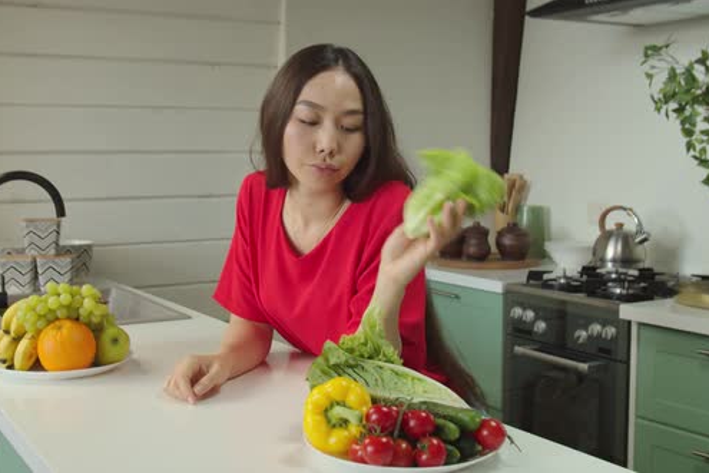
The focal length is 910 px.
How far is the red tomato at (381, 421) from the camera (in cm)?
115.7
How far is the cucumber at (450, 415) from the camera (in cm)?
121.1
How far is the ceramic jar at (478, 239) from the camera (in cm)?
349.0
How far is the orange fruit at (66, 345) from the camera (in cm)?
172.5
